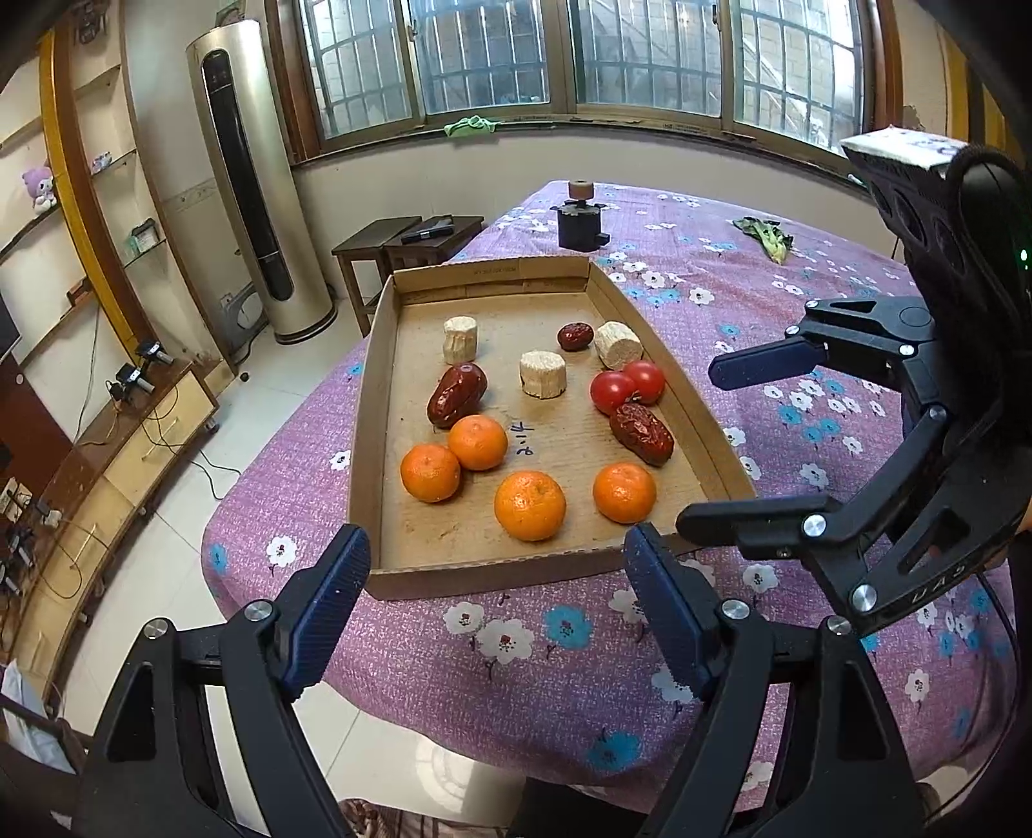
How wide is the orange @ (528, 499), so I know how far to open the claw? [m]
0.035

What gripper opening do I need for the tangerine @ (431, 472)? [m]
0.032

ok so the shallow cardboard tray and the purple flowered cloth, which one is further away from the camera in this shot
shallow cardboard tray

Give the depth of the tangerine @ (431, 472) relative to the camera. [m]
0.204

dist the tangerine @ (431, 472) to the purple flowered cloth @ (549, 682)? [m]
0.121

